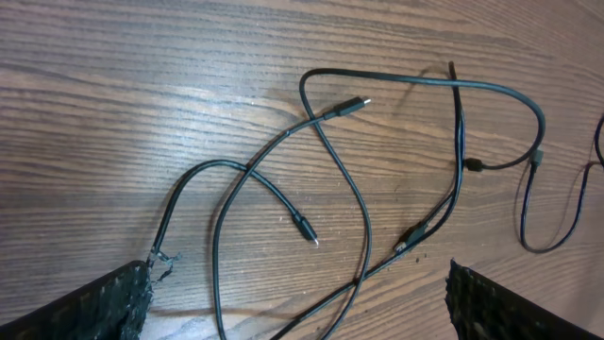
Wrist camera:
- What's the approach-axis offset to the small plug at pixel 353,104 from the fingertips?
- 0.199 metres.
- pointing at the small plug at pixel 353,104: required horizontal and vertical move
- 0.045 metres to the right, 0.005 metres up.
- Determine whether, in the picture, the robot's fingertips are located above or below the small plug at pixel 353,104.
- Below.
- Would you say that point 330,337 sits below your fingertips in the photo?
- Yes.
